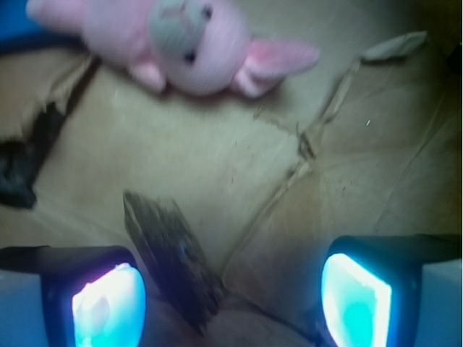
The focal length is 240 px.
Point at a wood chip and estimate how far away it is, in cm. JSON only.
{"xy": [172, 262], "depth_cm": 11.3}
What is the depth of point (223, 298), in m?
0.11
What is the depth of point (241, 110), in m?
0.11
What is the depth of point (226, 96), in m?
0.11
